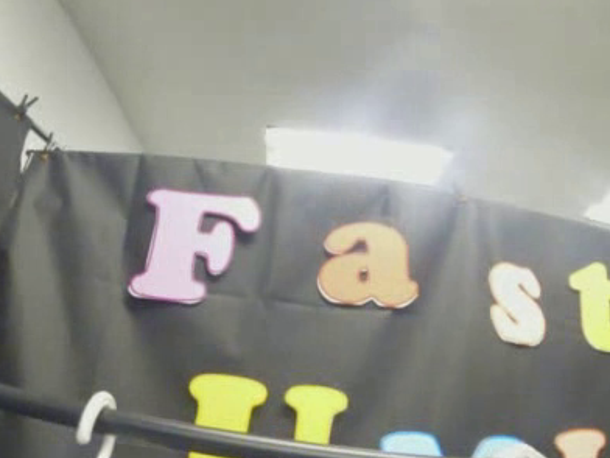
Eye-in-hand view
Q1. Quick one: depth of the surface at (480, 159)? Answer in a sentence.
A1. The surface at (480, 159) has a depth from the camera of 323 centimeters.

Q2. The surface at (495, 313) vs the surface at (389, 61): is the first one farther from the camera?
A2. no

Q3. Which is nearer in depth, the surface at (277, 404) or the surface at (333, 112)? Answer in a sentence.
A3. Looking at the surface at (277, 404) and the surface at (333, 112), the camera sits closer to the surface at (277, 404).

Q4. How far does the surface at (350, 357) lie from the point of view of this shot? Answer in a sentence.
A4. Relative to the camera, the surface at (350, 357) sits at a depth of 102 centimeters.

Q5. How far is the surface at (480, 159) from the surface at (277, 404)? Answer in a sentence.
A5. distance from the surface at (480, 159) to the surface at (277, 404) is roughly 279 centimeters

Q6. What distance is there between the surface at (350, 357) and the surface at (128, 5)? Answer in a sentence.
A6. Going straight from the surface at (350, 357) to the surface at (128, 5) covers 224 centimeters.

